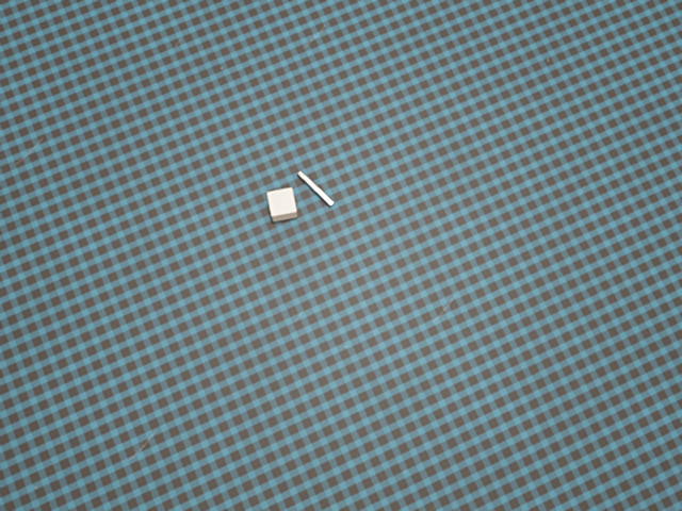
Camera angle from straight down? 10°
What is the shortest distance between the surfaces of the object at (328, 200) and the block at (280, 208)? 1.3 cm
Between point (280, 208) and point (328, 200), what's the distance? 4.1 cm
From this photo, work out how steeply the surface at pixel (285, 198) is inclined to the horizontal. 0°
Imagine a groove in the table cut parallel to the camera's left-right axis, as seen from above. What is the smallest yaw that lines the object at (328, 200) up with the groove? 44°
